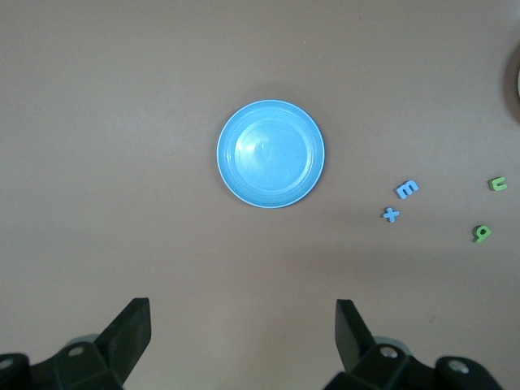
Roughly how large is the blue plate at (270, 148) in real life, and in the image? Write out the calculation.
True size ≈ 19.8 cm
Opposite edges: (270, 100), (270, 207)
Size in pixels = 207 - 100 = 107 px
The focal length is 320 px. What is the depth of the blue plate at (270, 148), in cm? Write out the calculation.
Distance = focal length * true size / size in pixels = 320 * 19.8 / 107 = 59.2 cm
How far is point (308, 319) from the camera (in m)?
0.639
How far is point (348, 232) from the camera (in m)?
0.618
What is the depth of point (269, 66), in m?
0.591
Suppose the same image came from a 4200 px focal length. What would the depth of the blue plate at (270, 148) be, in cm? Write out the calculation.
Distance = focal length * true size / size in pixels = 4200 * 19.8 / 107 = 777.2 cm
